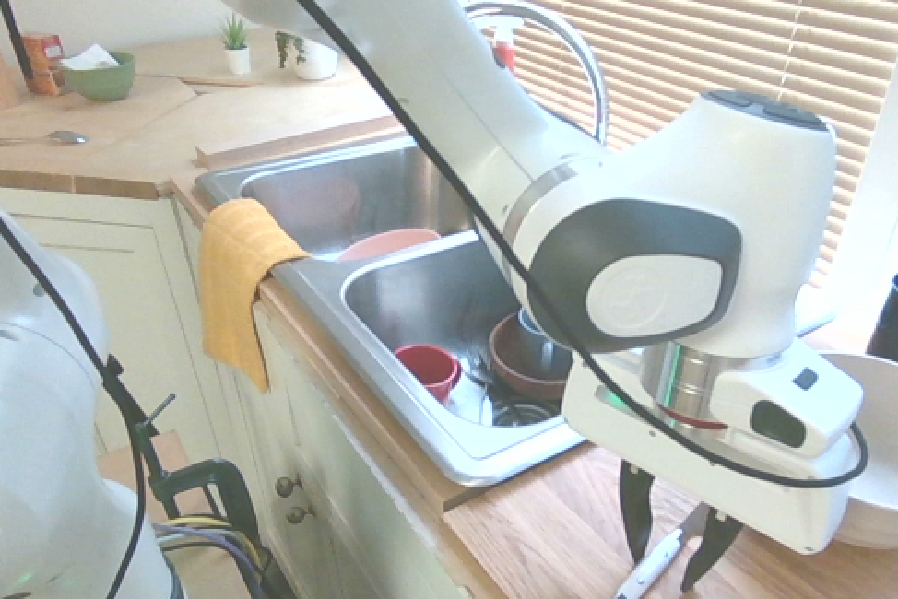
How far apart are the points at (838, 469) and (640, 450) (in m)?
0.13
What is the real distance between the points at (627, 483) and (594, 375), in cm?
9.0
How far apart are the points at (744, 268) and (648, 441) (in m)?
0.16
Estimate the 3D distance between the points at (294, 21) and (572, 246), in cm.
15.2
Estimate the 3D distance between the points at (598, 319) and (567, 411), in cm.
19.3
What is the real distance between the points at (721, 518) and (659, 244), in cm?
23.0
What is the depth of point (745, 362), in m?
0.41
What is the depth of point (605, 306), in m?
0.35
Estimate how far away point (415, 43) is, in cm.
37.6
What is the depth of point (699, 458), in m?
0.47
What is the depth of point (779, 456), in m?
0.42
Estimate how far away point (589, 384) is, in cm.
51.3
